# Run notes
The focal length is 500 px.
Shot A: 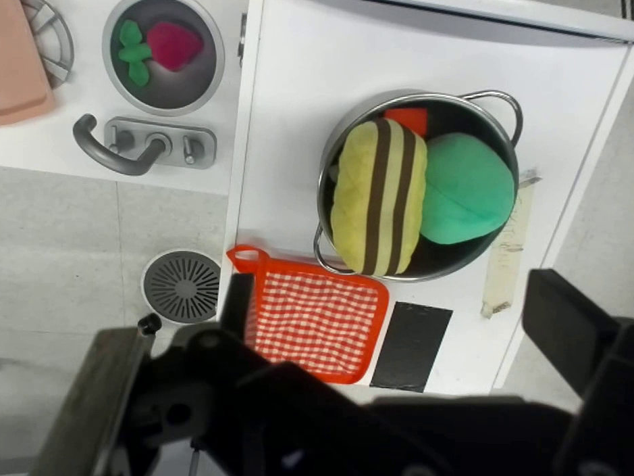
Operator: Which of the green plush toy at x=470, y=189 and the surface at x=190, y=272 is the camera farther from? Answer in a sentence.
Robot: Between the surface at x=190, y=272 and the green plush toy at x=470, y=189, the one that lies farther from the camera is the surface at x=190, y=272.
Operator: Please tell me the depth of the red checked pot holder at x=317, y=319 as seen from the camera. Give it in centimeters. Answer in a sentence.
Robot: Judging by eye, the red checked pot holder at x=317, y=319 is 39.4 cm from the camera.
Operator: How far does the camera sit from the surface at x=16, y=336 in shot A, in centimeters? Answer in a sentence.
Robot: The depth at the surface at x=16, y=336 in shot A is 139.6 cm.
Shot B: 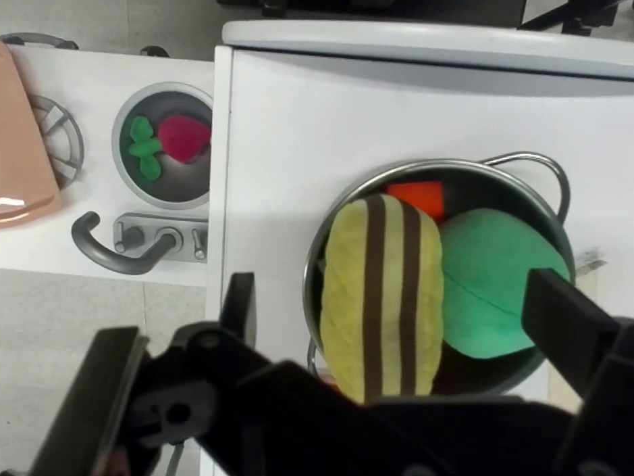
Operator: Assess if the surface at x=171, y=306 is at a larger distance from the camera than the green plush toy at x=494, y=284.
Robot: Yes
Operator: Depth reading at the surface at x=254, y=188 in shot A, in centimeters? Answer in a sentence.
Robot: The range from the camera to the surface at x=254, y=188 in shot A is 35.2 cm.
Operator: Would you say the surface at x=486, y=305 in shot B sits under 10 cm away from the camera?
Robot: No
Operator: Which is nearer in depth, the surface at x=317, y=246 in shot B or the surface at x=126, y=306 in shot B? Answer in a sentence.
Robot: Comparing how far the surface at x=317, y=246 in shot B and the surface at x=126, y=306 in shot B are from the camera, the nearer is the surface at x=317, y=246 in shot B.
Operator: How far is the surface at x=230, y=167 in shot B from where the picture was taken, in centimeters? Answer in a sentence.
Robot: The surface at x=230, y=167 in shot B has a depth from the camera of 27.0 cm.
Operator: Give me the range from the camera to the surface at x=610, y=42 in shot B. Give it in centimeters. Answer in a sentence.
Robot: The surface at x=610, y=42 in shot B has a depth from the camera of 22.3 cm.
